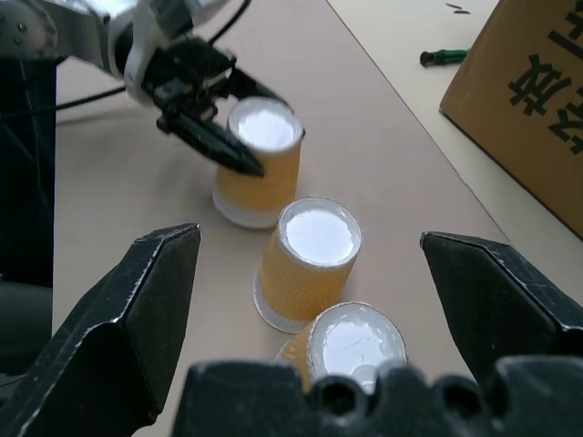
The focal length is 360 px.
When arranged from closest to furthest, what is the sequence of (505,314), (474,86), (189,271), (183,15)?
1. (505,314)
2. (189,271)
3. (183,15)
4. (474,86)

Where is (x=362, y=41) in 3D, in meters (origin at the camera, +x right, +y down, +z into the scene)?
(0.112, -0.267, 0.542)

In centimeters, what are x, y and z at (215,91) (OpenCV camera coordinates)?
(-5.9, -10.3, 29.3)

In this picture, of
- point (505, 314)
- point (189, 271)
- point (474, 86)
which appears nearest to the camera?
point (505, 314)

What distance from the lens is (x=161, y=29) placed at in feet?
0.764

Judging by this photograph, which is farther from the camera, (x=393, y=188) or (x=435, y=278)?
(x=393, y=188)

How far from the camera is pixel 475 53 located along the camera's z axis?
40.0cm

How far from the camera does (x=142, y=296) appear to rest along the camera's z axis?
2.49 inches

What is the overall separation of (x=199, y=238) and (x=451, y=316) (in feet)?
0.231

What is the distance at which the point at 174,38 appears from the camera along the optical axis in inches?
9.68

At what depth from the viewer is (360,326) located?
0.183 meters

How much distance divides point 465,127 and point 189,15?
0.355 m

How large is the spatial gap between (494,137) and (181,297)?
1.427ft

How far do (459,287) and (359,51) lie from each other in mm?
515

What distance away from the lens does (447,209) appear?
1.209ft

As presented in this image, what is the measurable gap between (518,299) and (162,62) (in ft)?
0.858

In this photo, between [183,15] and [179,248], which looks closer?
[179,248]

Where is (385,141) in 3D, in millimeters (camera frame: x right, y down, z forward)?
(114, -88, 417)

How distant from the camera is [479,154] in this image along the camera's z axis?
43.0cm

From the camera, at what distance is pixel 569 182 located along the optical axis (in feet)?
1.188

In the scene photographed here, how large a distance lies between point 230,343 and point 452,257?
0.207 m

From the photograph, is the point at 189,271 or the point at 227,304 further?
the point at 227,304

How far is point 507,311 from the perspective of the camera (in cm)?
6.8
